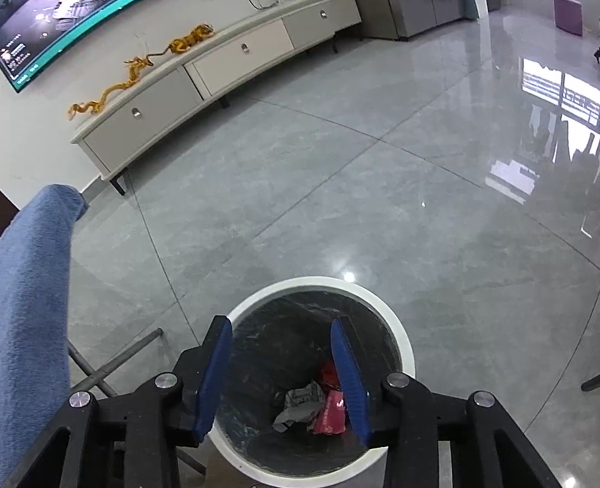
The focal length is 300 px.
Question: Judging by depth only, is the spot at pixel (226, 200) nearer to the viewer than the spot at pixel (452, 260)?
1) Yes
2) No
Answer: 2

Question: Depth comparison between the spot at pixel (213, 51) and the spot at pixel (383, 385): which is farther?
1) the spot at pixel (383, 385)
2) the spot at pixel (213, 51)
Answer: 2

Question: Say the depth of the spot at pixel (212, 187).
1) 41.6 inches
2) 72.9 inches
3) 23.8 inches
Answer: 1

